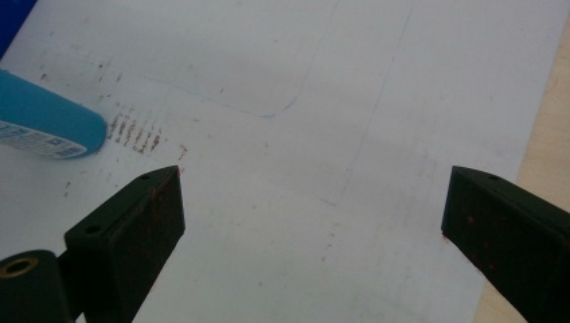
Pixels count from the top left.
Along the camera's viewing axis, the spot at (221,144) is 26.9 centimetres out.
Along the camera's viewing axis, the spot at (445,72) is 25.3 centimetres out.
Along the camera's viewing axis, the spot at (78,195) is 27.8 centimetres out.
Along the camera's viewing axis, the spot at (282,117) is 26.6 centimetres out.
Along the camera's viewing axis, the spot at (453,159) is 23.4 centimetres out.
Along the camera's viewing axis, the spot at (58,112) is 24.3 centimetres out.
